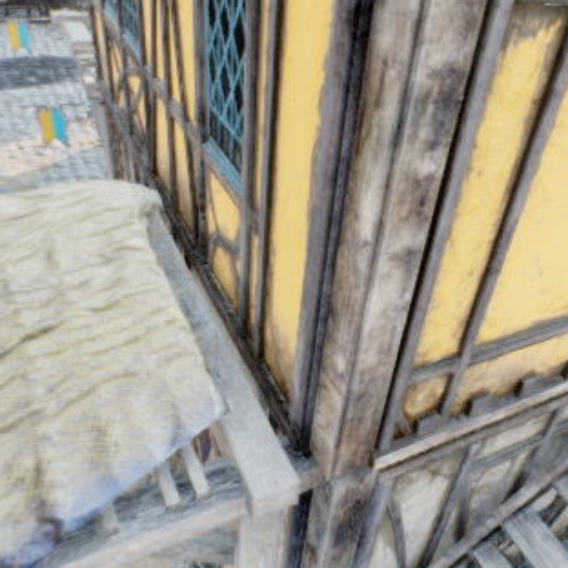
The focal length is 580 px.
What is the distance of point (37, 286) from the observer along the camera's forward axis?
4.00m

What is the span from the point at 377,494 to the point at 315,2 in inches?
101

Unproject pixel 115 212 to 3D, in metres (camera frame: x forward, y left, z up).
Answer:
(4.74, 1.26, 0.56)

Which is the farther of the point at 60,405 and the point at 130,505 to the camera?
the point at 60,405

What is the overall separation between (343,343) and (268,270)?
770 mm

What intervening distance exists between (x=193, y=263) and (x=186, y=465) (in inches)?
71.5

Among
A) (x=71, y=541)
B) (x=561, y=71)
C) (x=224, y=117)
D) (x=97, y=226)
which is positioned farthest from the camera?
(x=97, y=226)

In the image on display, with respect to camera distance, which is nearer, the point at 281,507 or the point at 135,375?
the point at 281,507

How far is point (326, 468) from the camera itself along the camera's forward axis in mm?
3063

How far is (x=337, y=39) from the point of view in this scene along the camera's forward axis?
1966 mm

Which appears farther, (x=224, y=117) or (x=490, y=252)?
(x=224, y=117)

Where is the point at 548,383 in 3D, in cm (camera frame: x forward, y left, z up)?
(355, -172, -64)

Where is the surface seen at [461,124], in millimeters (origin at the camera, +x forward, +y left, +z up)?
(1964, -626, 557)

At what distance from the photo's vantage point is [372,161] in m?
2.04

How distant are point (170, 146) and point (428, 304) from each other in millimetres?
2686

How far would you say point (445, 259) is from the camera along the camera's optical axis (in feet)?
7.87

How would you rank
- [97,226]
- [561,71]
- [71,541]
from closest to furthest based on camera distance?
[561,71] → [71,541] → [97,226]

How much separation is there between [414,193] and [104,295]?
2.48m

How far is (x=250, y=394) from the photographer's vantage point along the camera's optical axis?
346cm

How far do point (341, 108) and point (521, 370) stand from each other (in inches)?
82.6

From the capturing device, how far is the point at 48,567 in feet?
8.92

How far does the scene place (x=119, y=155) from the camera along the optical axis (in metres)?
7.06

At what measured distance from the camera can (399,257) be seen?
89.6 inches
